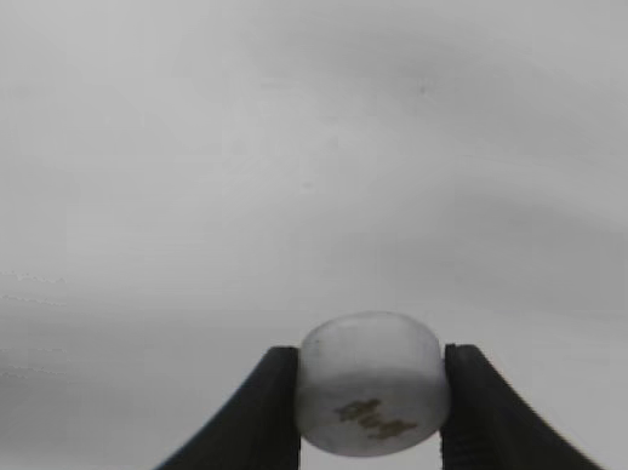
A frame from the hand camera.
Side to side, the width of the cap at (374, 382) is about 2.6 cm.
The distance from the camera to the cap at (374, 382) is 9.9 cm.
